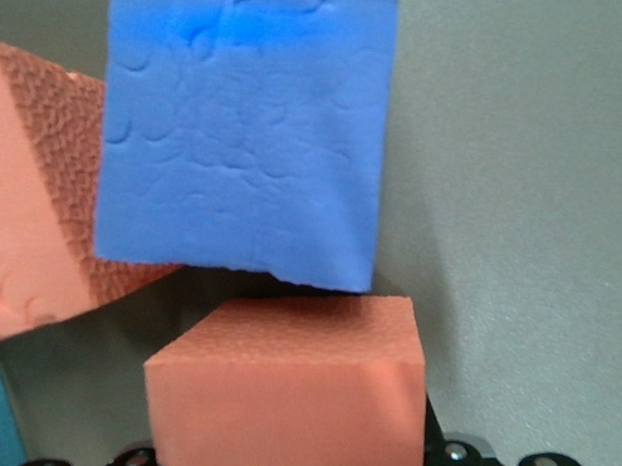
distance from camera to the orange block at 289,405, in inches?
Roughly 4.0 inches.

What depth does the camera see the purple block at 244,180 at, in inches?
4.1 inches or so.

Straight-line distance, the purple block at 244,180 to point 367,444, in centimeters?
Somewhere around 6.1 centimeters.

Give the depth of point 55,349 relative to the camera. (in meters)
Its depth is about 0.175 meters.

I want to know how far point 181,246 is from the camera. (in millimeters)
Somewhere near 108 millimeters.

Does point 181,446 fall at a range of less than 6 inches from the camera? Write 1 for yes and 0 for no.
1

